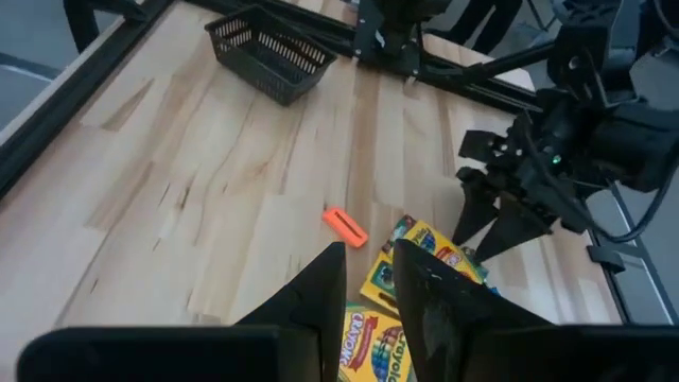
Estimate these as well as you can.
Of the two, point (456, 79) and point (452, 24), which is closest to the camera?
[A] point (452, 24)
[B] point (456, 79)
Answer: B
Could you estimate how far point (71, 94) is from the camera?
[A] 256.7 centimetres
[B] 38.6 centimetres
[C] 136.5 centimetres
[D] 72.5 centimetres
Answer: B
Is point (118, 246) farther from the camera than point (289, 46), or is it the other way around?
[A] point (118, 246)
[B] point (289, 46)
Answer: B
